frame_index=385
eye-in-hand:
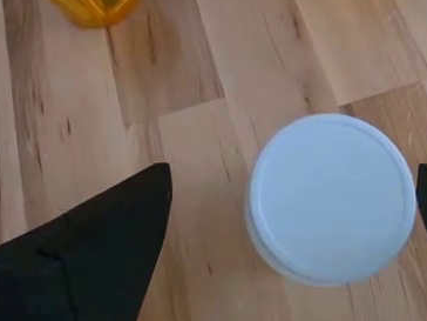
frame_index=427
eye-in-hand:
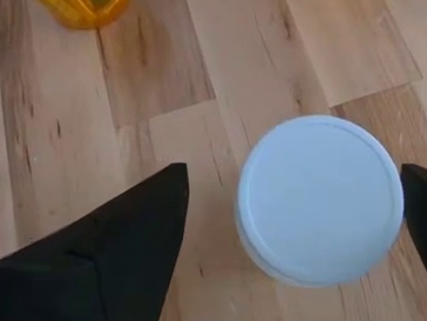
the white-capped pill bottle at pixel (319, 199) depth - 7.9 centimeters
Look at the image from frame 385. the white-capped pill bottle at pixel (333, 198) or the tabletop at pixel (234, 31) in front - the white-capped pill bottle
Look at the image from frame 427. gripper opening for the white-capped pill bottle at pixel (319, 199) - 3.5 centimeters
